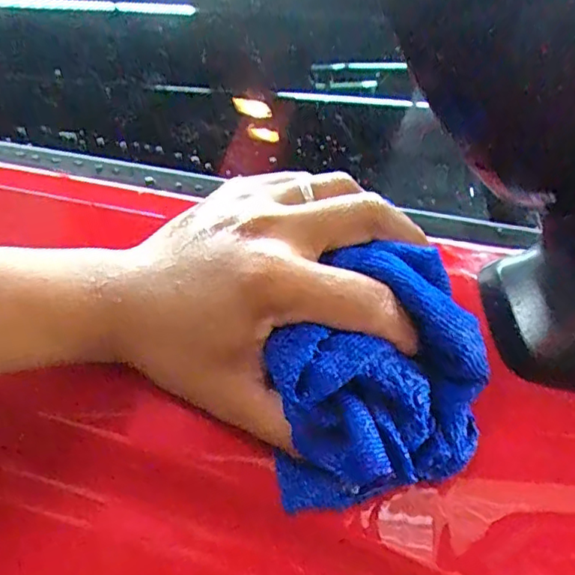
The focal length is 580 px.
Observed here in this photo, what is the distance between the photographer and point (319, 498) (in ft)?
0.87

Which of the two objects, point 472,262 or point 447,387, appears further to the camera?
point 472,262

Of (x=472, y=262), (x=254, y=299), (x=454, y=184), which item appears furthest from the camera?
(x=454, y=184)

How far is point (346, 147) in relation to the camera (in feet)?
1.30

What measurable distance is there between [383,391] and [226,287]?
0.08m

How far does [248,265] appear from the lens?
0.24m

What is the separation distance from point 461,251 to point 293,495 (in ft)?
0.53

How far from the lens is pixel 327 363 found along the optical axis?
9.13 inches

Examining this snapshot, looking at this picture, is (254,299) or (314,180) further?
(314,180)

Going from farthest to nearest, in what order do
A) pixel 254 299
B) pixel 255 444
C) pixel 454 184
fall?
pixel 454 184 → pixel 255 444 → pixel 254 299

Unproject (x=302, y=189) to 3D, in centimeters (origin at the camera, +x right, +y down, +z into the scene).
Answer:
(0.7, -4.6, 27.2)

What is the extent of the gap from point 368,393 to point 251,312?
59 mm

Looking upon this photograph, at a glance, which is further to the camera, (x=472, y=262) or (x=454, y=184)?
(x=454, y=184)

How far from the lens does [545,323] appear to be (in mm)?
291

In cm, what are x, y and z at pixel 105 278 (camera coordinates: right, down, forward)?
(-8.4, -0.4, 26.8)

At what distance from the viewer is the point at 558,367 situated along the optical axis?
0.935 ft

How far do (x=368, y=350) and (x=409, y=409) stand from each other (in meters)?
0.03

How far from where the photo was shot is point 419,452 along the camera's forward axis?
0.26 m

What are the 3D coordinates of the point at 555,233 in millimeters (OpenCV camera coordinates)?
(136, -27, 293)

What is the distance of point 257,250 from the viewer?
0.801ft

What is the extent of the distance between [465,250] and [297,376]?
0.15 meters

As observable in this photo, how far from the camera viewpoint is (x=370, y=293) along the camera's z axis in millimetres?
237

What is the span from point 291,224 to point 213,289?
44 millimetres
